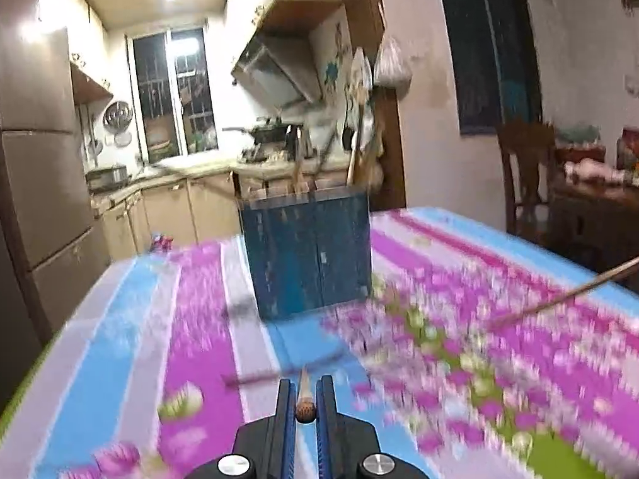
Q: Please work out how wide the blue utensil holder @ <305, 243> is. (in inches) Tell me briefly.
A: The blue utensil holder @ <305, 243> is roughly 5.6 inches across.
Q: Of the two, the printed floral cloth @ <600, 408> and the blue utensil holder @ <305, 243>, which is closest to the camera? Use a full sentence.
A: Of the two, the printed floral cloth @ <600, 408> and the blue utensil holder @ <305, 243>, the one nearest the camera is the printed floral cloth.
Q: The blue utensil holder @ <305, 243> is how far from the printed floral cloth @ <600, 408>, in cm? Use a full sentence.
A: The printed floral cloth @ <600, 408> and the blue utensil holder @ <305, 243> sit about 34.0 centimeters from each other.
